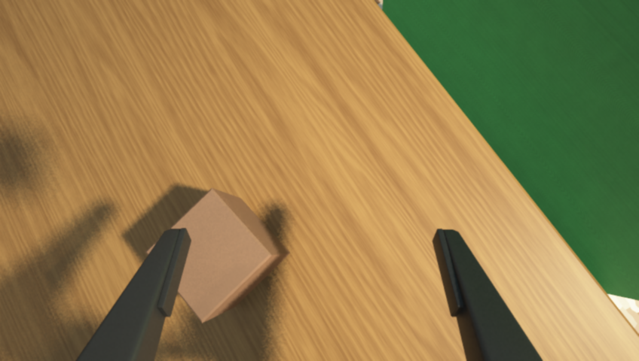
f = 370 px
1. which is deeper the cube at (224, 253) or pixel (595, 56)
Pixel (595, 56)
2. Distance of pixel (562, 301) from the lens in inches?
Approx. 8.1 in
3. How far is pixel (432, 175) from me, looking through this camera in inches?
Approx. 8.9 in
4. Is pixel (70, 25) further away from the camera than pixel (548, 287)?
Yes
